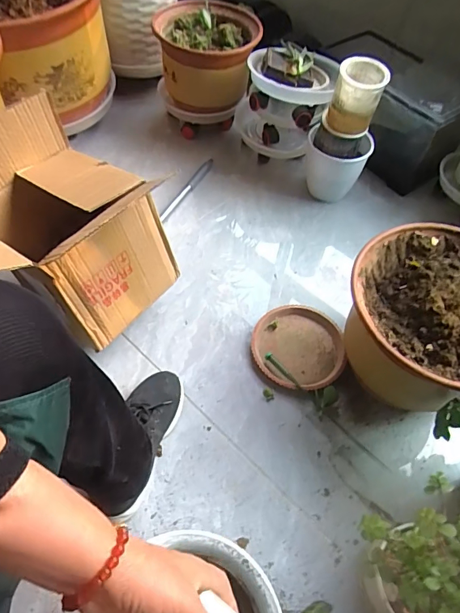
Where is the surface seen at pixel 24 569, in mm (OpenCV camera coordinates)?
(-135, 173, 283)

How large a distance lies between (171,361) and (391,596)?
50.6cm

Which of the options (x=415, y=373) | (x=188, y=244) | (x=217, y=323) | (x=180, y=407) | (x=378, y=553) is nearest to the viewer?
(x=378, y=553)

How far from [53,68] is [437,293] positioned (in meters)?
0.917

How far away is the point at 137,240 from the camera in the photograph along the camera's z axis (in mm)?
729

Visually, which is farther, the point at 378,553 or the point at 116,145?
the point at 116,145

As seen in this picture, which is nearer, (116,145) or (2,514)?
(2,514)

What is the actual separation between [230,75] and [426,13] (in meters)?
0.644

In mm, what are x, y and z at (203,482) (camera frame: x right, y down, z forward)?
(-44, 296, 724)

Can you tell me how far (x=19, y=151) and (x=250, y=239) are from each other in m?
0.519

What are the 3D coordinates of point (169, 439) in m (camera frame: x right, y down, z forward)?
(-0.106, 0.234, 0.758)

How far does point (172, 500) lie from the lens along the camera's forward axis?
0.700 m

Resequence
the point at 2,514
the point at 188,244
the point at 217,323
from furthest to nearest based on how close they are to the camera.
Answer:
the point at 188,244, the point at 217,323, the point at 2,514

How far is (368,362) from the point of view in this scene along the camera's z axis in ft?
2.775

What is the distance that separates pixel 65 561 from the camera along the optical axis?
286 millimetres

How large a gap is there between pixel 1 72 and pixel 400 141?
3.279 ft

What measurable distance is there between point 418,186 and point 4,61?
1.048 m

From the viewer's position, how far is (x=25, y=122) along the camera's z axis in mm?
733

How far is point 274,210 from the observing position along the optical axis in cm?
110.1

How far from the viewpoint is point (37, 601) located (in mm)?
620

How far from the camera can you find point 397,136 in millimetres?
1191

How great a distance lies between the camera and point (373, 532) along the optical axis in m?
0.467

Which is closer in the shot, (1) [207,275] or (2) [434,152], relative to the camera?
(1) [207,275]
